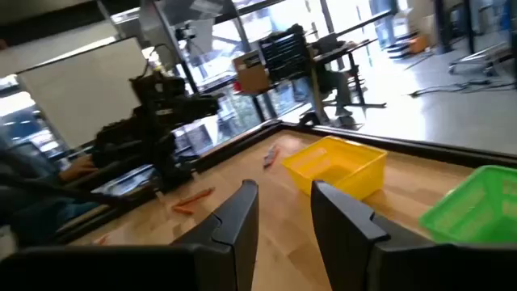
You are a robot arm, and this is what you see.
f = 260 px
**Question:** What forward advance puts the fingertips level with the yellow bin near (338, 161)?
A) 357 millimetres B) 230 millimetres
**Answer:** A)

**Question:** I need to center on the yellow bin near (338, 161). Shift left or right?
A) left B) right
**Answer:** B)

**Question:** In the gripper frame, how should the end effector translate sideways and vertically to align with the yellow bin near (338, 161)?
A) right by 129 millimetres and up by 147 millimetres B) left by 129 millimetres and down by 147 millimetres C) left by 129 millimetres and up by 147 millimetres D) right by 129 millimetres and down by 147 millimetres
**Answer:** D)

